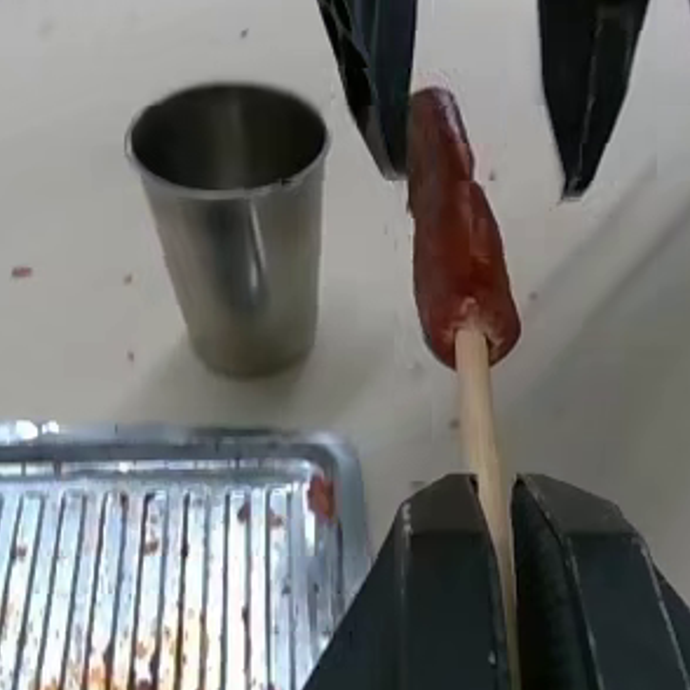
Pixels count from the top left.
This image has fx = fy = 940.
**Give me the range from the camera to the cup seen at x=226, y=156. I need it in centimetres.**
30.5cm

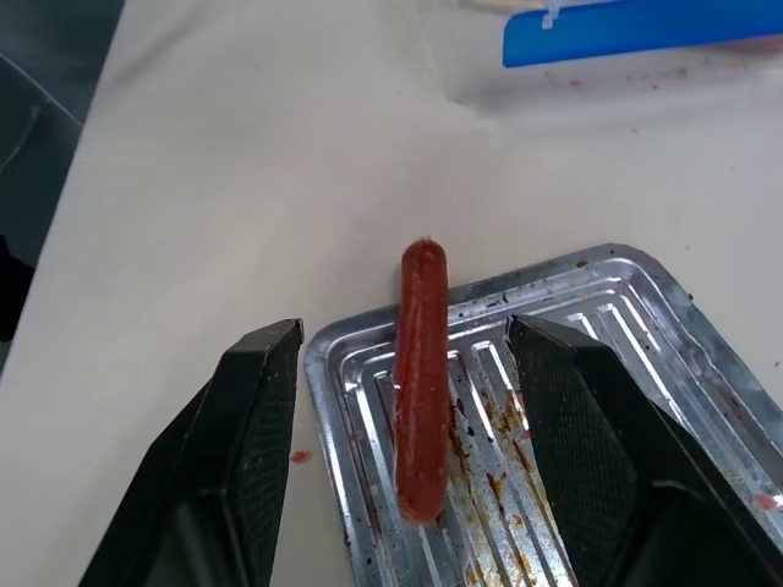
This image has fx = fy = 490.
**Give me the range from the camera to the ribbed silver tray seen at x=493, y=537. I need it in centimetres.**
13.7cm

